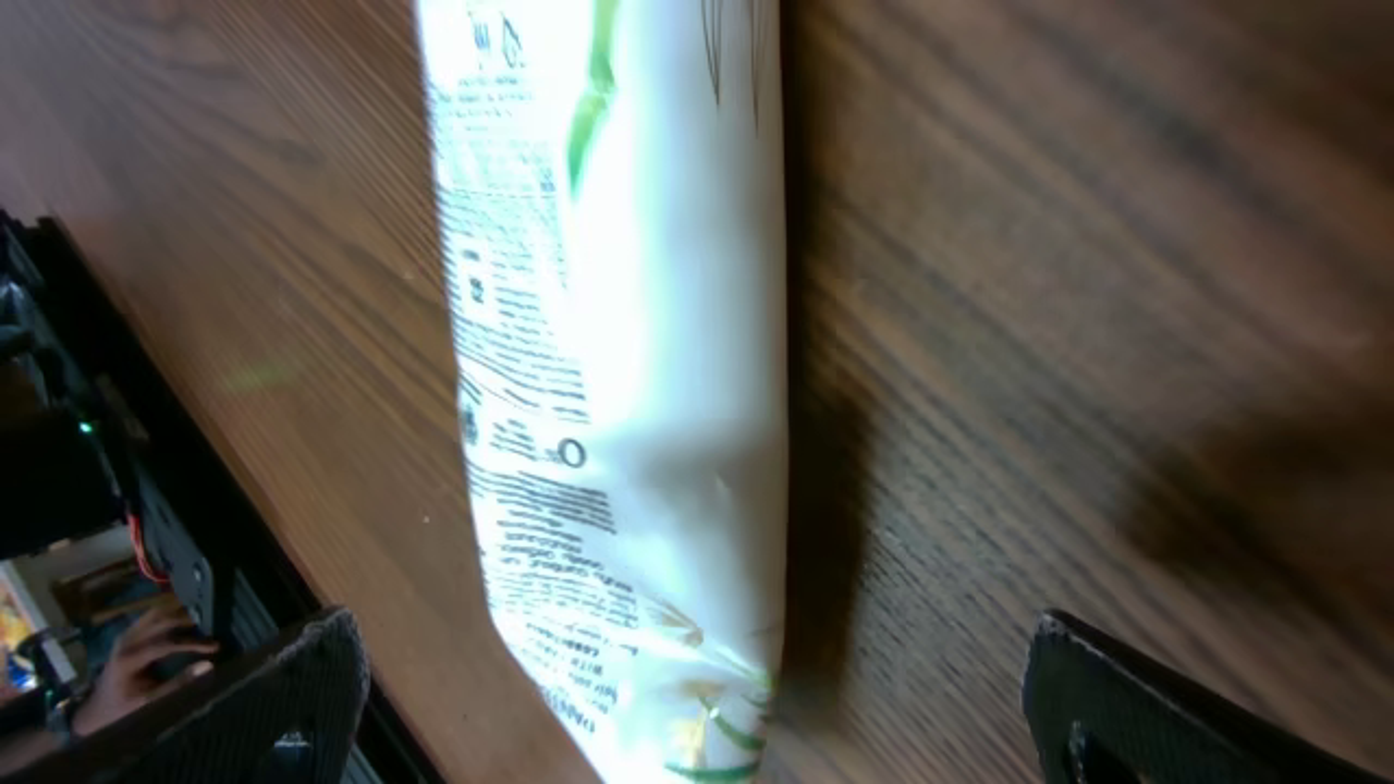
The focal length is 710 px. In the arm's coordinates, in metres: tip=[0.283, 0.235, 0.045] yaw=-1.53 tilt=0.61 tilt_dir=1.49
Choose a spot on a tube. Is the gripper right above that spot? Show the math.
Tube: at (606, 112)
Going straight down, the gripper lands at: (840, 501)
Gap right in the image: about -0.028 m
Gap up in the image: about 0.067 m
Image right, in the arm's axes = (cos(yaw), sin(yaw)) = (cos(-1.53), sin(-1.53)) = (0.041, -0.999)
Image up, in the arm's axes = (-sin(yaw), cos(yaw)) = (0.999, 0.041)
Move = gap right * image right + gap up * image up = -0.028 * (0.041, -0.999) + 0.067 * (0.999, 0.041) = (0.066, 0.031) m
Goal = tip + move = (0.283, 0.235) + (0.066, 0.031) = (0.349, 0.266) m
Length of the move = sqrt(0.066^2 + 0.031^2) = 0.073 m
Lined up (within 0.02 m)? 0.073 >= 0.02, so no
